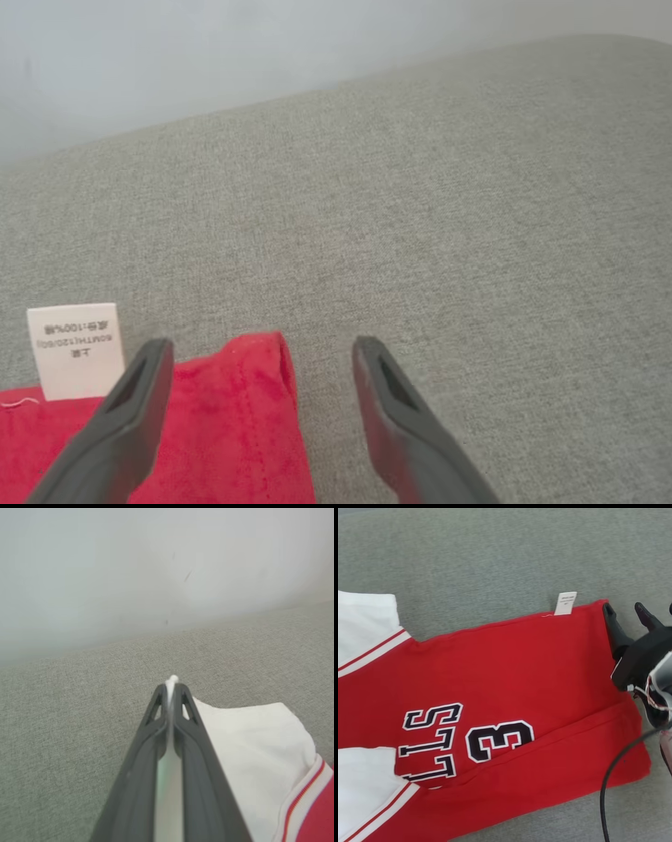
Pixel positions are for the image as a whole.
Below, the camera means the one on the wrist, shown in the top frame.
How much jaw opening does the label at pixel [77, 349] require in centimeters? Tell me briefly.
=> My estimate is 2.4 centimetres.
